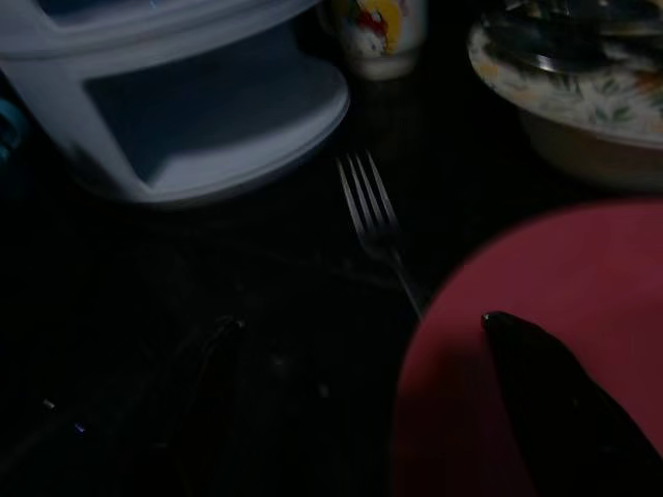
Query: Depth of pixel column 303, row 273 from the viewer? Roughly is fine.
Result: 22 centimeters
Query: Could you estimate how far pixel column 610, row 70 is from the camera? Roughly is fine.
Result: 21 centimeters
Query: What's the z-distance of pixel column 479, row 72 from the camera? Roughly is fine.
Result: 23 centimeters
